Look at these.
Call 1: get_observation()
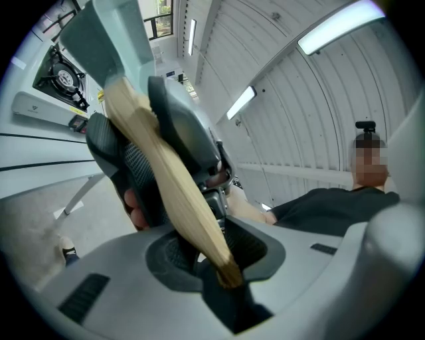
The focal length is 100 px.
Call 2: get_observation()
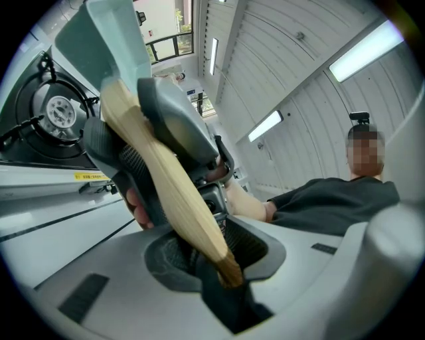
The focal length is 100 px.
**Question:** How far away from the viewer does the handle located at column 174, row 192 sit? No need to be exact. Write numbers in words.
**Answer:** six centimetres

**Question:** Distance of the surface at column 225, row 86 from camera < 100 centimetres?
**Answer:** no

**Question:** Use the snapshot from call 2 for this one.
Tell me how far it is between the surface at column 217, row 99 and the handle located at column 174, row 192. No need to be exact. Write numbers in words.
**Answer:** three hundred ninety centimetres

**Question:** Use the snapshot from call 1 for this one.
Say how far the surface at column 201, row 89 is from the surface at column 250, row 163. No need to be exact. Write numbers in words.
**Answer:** three hundred centimetres

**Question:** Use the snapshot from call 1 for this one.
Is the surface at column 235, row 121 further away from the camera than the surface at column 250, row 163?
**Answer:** no

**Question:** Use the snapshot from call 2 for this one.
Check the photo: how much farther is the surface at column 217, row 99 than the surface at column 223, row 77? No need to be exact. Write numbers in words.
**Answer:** eighty-seven centimetres

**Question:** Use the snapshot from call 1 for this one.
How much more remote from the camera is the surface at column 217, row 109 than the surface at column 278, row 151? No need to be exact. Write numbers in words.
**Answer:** ninety-five centimetres

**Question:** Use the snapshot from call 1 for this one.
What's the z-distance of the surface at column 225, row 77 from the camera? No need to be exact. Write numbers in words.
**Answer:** one hundred eighty-seven centimetres

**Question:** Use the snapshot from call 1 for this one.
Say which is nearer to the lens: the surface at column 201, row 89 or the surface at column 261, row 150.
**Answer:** the surface at column 261, row 150

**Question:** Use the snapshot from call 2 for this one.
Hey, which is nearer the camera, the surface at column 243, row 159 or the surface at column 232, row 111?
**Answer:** the surface at column 232, row 111

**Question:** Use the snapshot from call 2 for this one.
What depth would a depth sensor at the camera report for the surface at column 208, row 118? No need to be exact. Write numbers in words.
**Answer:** three hundred fifty-one centimetres

